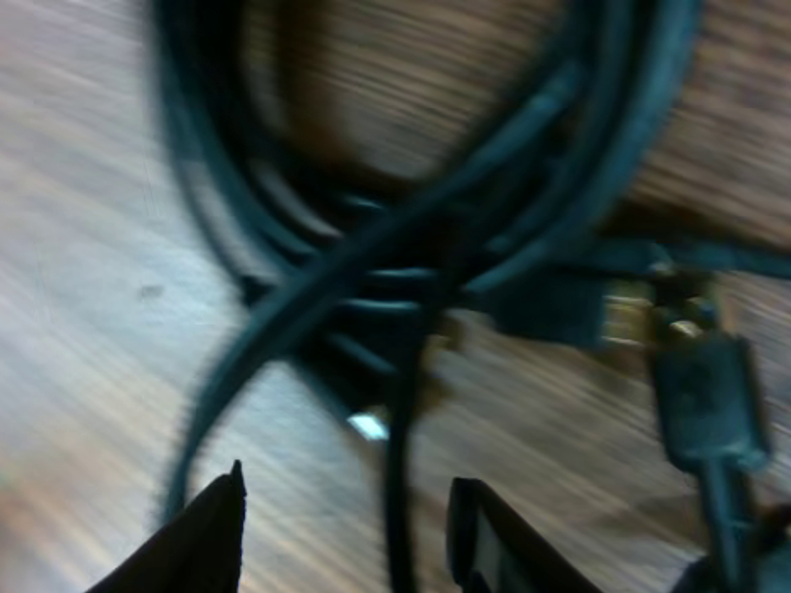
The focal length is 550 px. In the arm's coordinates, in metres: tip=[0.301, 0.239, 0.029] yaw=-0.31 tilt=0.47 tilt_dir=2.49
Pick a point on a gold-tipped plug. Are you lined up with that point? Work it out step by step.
Gold-tipped plug: pixel (626, 313)
Where the gripper would land: (427, 408)
Gap right in the picture: about 0.038 m
Gap up in the picture: about 0.031 m
Picture right, in the arm's axes = (cos(yaw), sin(yaw)) = (cos(-0.31), sin(-0.31)) = (0.952, -0.305)
Picture up, in the arm's axes = (-sin(yaw), cos(yaw)) = (0.305, 0.952)
Move = gap right * picture right + gap up * picture up = 0.038 * (0.952, -0.305) + 0.031 * (0.305, 0.952) = (0.046, 0.018) m
Target = tip + move = (0.301, 0.239) + (0.046, 0.018) = (0.347, 0.257) m
Length of the move = sqrt(0.046^2 + 0.018^2) = 0.049 m
Lined up (within 0.02 m)? 0.049 >= 0.02, so no
